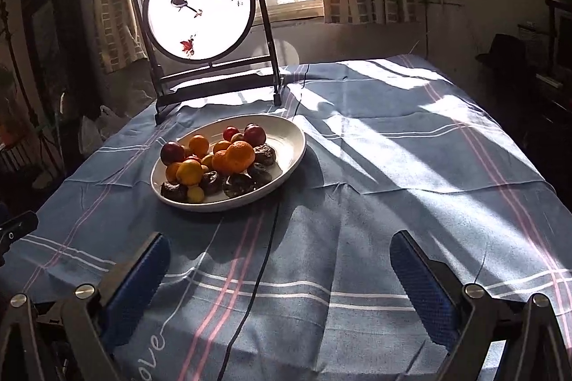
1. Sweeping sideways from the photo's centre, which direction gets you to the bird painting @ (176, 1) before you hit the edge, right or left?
left
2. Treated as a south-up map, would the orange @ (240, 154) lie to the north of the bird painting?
yes
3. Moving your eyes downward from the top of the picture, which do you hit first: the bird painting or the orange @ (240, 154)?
the bird painting
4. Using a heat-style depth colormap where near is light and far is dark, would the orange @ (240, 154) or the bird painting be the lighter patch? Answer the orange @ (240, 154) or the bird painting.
the orange
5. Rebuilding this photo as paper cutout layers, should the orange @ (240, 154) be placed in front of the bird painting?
yes
